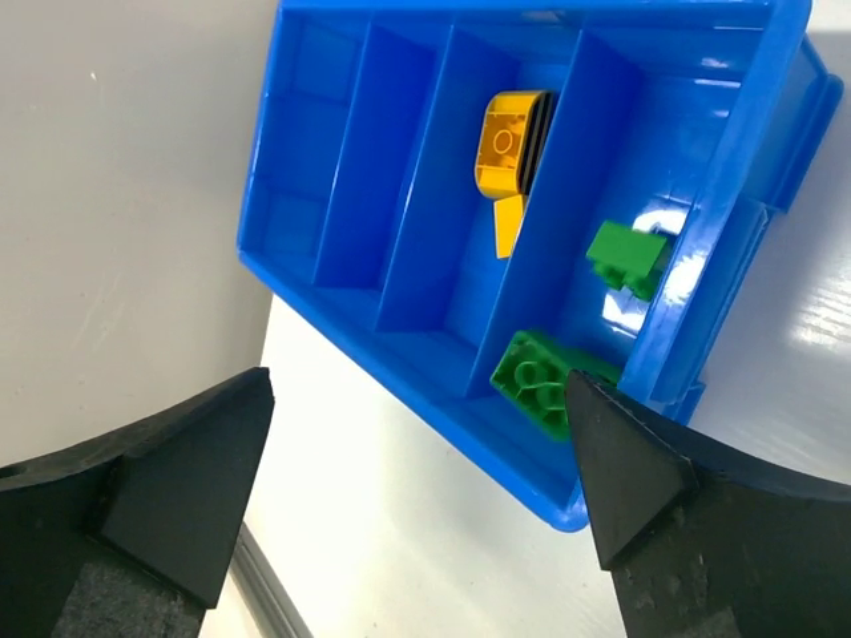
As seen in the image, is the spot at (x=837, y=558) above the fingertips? no
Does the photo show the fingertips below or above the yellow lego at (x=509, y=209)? below
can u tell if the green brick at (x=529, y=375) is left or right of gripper right
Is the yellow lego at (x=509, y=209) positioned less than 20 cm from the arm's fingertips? yes
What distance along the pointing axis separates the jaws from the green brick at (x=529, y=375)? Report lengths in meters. 0.061 m
